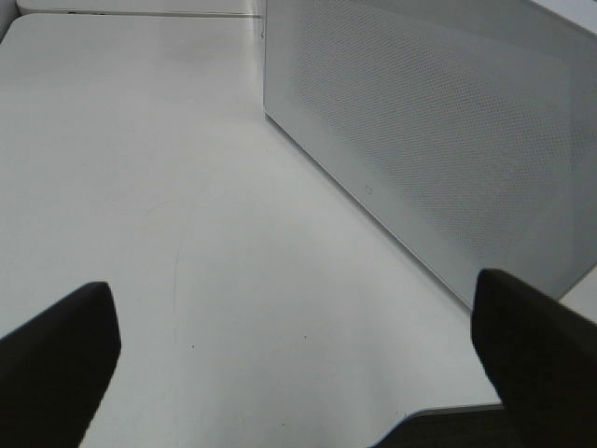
**How far away from the viewer does the surface at (19, 143) sit?**
20.2in

**What's the depth of the surface at (132, 294) in this frame?**
15.3in

**Give me the direct distance from the surface at (19, 143) to the surface at (507, 323).**
21.6in

**Kindly provide the distance between the surface at (487, 301) and the surface at (104, 172).**
17.8in

**The surface at (459, 208) farther than the surface at (507, 323) by?**
9.5in

**Of the surface at (487, 301) and the surface at (104, 172), which sits deeper in the scene?**
the surface at (104, 172)

**the depth at the surface at (409, 192)?**
15.4in

